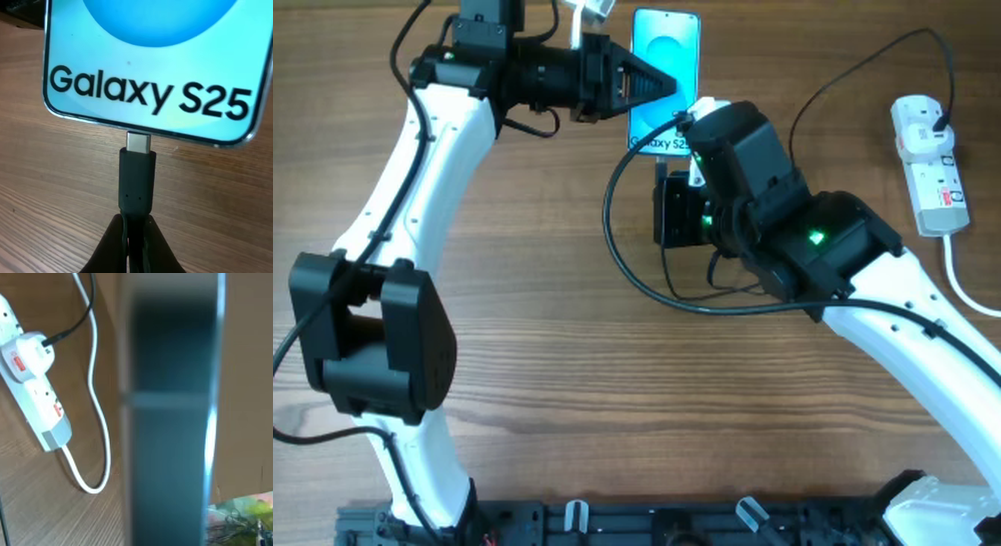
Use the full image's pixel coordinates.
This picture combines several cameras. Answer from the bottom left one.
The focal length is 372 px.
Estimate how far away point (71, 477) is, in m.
0.55
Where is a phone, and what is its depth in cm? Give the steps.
Pixel: (170, 427)
Endpoints: (130, 459), (213, 462)
Size in the image = √((213 − 130)² + (462 − 459)²) = 83 px
Real size ≈ 1.0 cm
Depth = focal length × real size ÷ size in the image = 372 × 1.0 ÷ 83 = 4.5 cm
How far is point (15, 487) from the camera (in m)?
0.43
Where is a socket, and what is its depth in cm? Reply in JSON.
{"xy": [46, 408], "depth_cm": 48.4}
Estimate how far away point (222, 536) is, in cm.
252.8
